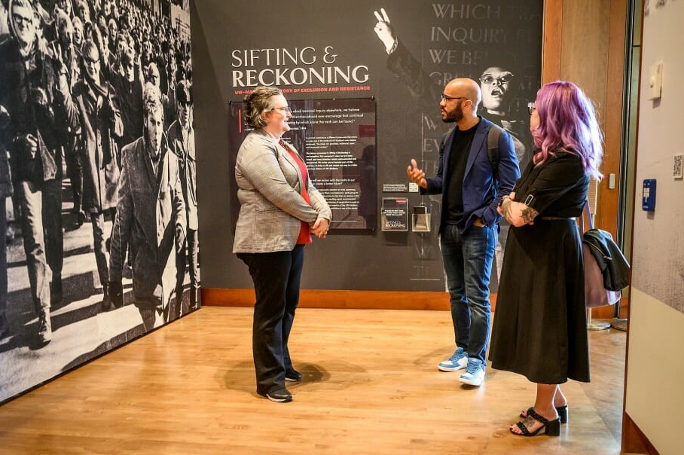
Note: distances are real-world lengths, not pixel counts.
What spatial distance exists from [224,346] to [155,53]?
97.2 inches

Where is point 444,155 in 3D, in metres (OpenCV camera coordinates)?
(0.62, -0.43, 3.44)

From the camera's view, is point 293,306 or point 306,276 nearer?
point 293,306

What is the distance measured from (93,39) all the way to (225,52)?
5.37 feet

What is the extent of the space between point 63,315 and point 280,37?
122 inches

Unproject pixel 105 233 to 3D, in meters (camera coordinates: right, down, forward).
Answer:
(-1.66, 0.04, 4.01)

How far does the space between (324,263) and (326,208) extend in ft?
7.37

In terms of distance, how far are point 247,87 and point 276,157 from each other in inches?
102

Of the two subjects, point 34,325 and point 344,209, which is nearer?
point 34,325

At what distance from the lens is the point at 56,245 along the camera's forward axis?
3510mm

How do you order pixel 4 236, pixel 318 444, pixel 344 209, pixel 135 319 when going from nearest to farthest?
pixel 318 444 → pixel 4 236 → pixel 135 319 → pixel 344 209

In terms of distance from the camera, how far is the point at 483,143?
3.25 meters

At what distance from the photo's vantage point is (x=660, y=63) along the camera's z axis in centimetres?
218

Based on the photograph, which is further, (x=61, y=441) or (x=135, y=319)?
(x=135, y=319)

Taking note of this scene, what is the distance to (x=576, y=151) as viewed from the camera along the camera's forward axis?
2.31 meters

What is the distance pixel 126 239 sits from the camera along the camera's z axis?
4271mm

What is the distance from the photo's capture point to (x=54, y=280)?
350 cm

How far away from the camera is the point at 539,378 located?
2.41 m

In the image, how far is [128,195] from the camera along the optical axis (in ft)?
14.1

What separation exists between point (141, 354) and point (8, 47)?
2.11m

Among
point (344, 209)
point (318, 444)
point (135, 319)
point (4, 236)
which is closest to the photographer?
point (318, 444)

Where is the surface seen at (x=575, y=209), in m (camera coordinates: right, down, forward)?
(0.98, -0.07, 2.38)

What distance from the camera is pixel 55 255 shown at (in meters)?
3.50
